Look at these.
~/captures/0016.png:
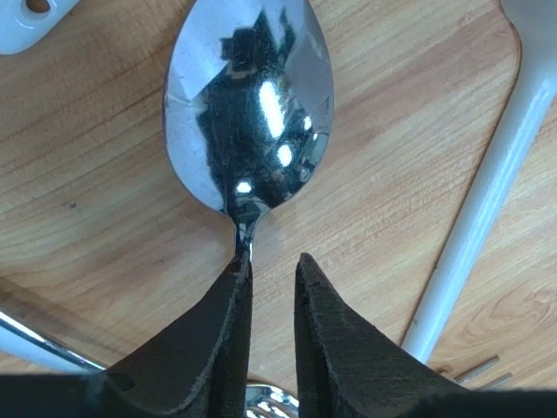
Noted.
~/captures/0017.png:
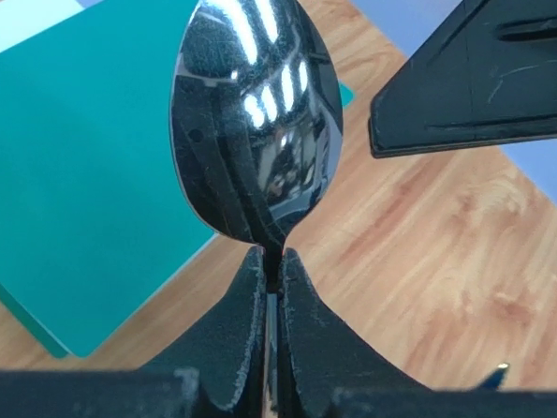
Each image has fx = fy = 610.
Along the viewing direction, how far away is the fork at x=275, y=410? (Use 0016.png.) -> about 20.5 cm
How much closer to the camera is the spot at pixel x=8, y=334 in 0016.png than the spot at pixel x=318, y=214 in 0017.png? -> 35.6 cm
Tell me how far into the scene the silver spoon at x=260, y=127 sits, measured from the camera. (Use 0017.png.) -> about 11.8 cm
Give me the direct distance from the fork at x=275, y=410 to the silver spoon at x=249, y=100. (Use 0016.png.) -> about 12.1 cm
